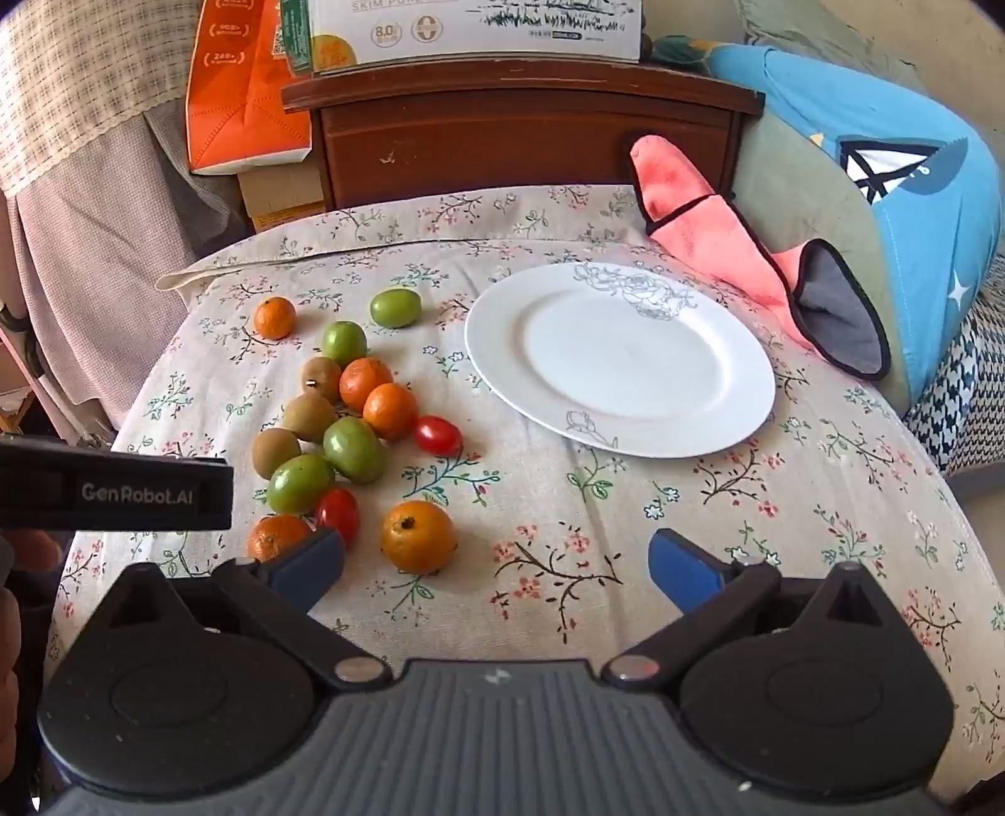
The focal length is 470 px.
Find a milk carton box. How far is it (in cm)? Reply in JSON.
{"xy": [330, 35], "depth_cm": 33.9}
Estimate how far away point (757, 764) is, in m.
0.035
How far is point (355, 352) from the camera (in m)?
0.286
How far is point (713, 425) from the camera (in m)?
0.247
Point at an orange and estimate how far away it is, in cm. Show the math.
Pixel: (416, 531)
Edge pixels: (381, 537), (455, 537)
Apparent size = 455 − 381 = 74 px
Actual size ≈ 3.2 cm
Depth = focal length × actual size / apparent size = 470 × 3.2 / 74 = 20.3 cm
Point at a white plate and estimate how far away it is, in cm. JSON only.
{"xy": [619, 358], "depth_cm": 29.8}
